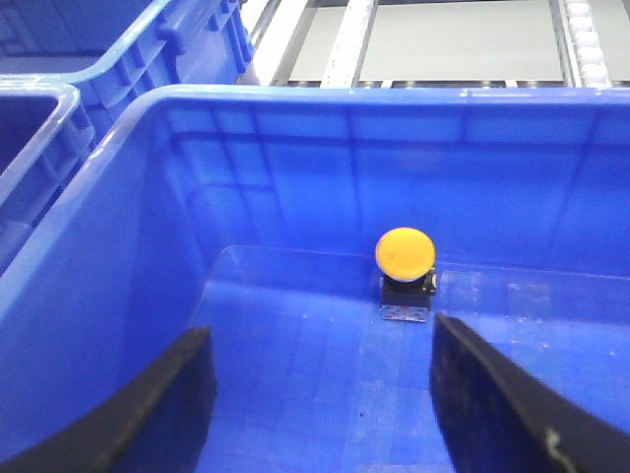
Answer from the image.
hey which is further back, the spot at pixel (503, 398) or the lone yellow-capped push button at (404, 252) The lone yellow-capped push button at (404, 252)
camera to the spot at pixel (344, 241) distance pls 387 millimetres
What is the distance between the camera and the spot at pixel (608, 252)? 334 millimetres
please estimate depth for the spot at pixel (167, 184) 336 millimetres
